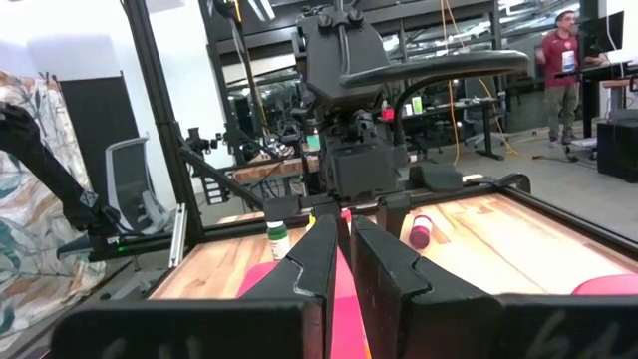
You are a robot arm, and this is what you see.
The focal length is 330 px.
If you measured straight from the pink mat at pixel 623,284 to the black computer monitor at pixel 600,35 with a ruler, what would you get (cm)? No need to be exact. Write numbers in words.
four hundred fifty centimetres
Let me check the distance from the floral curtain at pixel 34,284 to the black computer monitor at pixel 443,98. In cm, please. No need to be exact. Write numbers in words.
four hundred ninety-five centimetres
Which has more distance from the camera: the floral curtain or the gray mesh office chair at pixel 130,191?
the floral curtain
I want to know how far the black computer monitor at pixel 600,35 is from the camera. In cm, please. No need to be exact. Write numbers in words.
three hundred forty-nine centimetres
